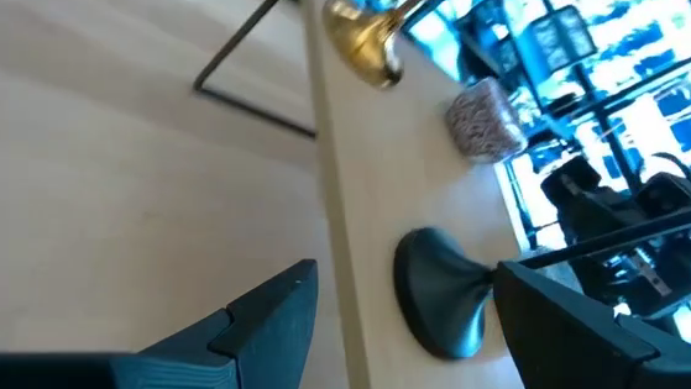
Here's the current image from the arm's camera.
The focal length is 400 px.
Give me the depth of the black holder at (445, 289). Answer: 183 millimetres.
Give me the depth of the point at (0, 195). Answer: 220 millimetres.
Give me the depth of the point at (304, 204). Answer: 377 millimetres.
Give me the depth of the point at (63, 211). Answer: 238 millimetres.
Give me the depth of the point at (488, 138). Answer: 286 millimetres.
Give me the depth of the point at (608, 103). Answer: 2977 millimetres.
